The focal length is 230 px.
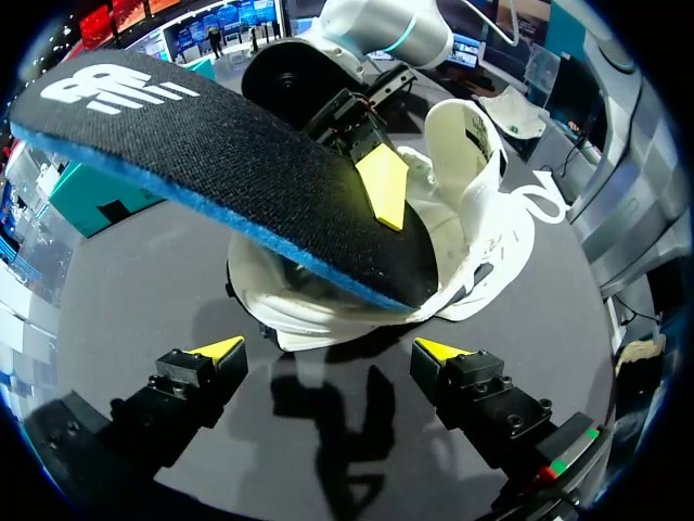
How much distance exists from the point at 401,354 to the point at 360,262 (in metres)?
0.135

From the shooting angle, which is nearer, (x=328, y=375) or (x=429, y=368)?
(x=429, y=368)

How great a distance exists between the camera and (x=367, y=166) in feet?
0.357

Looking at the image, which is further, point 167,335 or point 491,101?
point 491,101

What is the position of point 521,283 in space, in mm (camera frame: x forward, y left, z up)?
(202, -209, -27)

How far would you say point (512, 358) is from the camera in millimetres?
165

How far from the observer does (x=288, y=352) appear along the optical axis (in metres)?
0.180

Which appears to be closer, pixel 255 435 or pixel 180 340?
pixel 255 435

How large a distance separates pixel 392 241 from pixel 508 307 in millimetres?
186

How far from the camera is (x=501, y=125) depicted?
126.3cm

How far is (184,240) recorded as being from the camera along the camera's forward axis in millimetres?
234

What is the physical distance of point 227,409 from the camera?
152 mm

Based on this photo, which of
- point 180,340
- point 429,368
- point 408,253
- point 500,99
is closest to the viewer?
point 429,368

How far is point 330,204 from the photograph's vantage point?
81mm

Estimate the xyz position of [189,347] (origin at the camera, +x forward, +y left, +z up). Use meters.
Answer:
(0.176, 0.145, -0.085)

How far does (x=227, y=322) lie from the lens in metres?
0.190

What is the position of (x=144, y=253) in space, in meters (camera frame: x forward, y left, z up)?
(0.227, 0.263, 0.009)

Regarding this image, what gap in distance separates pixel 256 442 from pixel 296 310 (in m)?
0.142

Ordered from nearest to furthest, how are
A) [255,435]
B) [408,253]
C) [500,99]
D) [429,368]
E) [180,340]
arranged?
[429,368] → [408,253] → [255,435] → [180,340] → [500,99]

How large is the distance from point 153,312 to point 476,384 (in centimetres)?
28.9

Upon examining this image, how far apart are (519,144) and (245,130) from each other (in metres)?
2.123

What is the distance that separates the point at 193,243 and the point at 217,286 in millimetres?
71

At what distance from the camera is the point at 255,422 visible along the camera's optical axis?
0.148 meters
